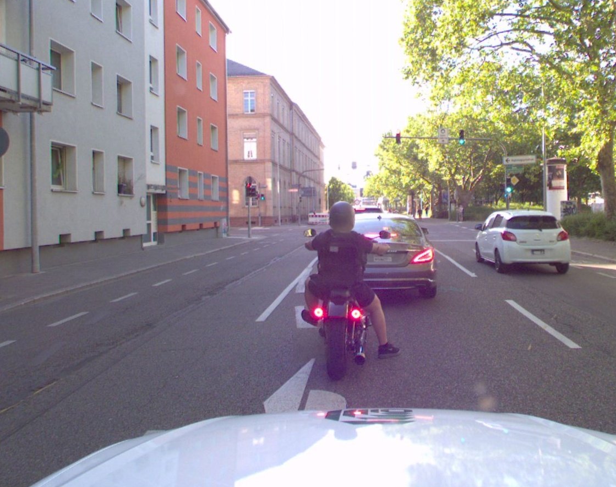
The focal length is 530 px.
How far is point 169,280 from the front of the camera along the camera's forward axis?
1278cm

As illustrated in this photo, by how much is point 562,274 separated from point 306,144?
2419 inches

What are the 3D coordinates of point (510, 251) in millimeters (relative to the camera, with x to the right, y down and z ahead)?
(4452, 157, 11261)

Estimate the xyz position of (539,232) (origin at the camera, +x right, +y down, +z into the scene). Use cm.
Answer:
(511, -24, 1120)

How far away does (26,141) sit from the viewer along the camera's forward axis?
1397cm

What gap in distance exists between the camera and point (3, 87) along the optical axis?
37.4ft

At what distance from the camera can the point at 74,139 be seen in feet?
52.9

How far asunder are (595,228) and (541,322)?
15.6 meters

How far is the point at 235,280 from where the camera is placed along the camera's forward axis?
1254 centimetres

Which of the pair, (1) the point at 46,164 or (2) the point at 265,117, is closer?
(1) the point at 46,164

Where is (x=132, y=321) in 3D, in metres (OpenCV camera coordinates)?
(-2.49, 1.09, 8.20)

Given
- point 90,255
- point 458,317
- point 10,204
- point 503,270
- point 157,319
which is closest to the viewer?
point 458,317

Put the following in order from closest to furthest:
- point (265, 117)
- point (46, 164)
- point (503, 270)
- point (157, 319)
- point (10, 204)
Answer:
1. point (157, 319)
2. point (503, 270)
3. point (10, 204)
4. point (46, 164)
5. point (265, 117)

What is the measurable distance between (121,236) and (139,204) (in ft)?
6.09

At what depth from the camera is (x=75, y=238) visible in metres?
16.2

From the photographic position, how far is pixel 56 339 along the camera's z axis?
7.33 metres

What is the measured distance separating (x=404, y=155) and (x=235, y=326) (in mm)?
64930

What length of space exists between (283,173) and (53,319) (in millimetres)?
47966

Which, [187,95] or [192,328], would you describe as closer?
[192,328]

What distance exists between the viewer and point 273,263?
1625 cm

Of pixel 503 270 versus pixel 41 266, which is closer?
pixel 503 270

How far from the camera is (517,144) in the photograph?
4716 cm

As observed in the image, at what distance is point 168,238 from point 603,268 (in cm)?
1728
